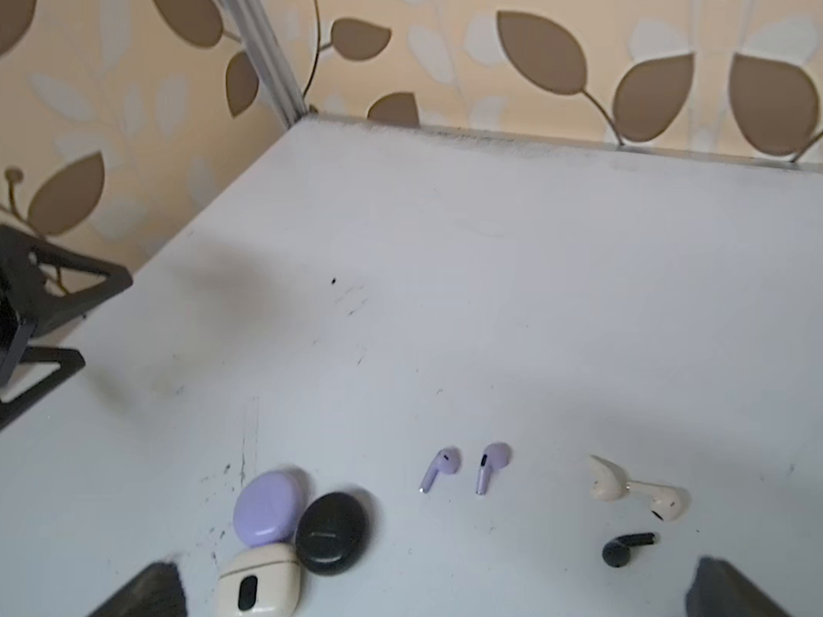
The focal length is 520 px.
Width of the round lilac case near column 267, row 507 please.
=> I'd put it at 4.9 centimetres.
